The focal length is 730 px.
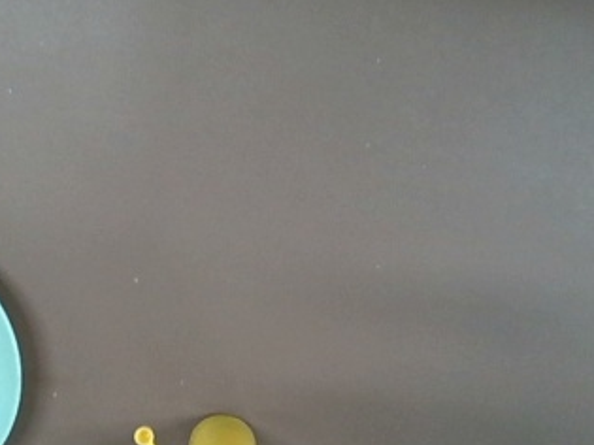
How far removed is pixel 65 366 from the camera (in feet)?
1.612

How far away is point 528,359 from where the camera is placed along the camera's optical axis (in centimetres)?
52.1

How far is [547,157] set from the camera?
504mm

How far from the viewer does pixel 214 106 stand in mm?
479

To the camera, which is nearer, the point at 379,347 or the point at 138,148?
the point at 138,148

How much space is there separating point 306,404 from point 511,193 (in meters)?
0.198

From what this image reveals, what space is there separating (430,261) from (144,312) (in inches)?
7.75

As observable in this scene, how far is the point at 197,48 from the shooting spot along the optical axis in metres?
0.474

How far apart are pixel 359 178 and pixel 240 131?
0.084 metres

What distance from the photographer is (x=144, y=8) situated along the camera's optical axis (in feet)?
1.535

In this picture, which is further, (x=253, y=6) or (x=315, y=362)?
(x=315, y=362)

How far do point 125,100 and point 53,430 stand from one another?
0.238m

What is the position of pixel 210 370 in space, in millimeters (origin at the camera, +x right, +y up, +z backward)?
(-61, -104, -502)

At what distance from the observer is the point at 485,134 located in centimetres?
49.8

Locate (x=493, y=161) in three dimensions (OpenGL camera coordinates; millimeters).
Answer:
(125, 39, -501)

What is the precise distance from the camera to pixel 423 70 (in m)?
0.489

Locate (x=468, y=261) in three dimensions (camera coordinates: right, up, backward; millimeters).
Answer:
(113, -27, -508)

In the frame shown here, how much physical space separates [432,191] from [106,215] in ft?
0.711

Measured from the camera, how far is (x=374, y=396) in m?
0.514

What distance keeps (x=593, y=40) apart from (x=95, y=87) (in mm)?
317
